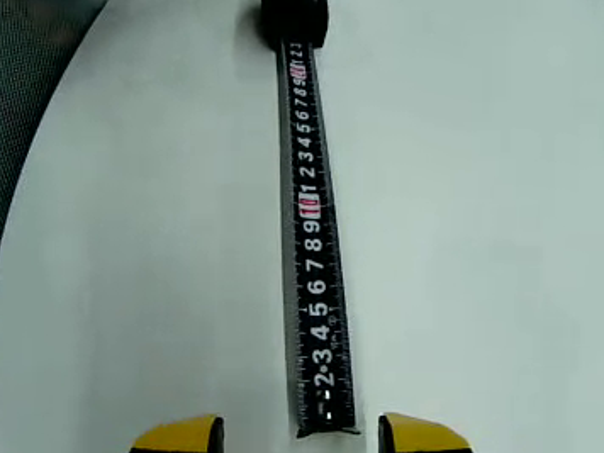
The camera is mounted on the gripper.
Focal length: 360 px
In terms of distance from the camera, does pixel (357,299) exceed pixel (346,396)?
yes
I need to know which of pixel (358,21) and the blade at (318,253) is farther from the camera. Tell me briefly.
Pixel (358,21) is more distant.
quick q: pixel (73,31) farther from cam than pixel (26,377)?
yes
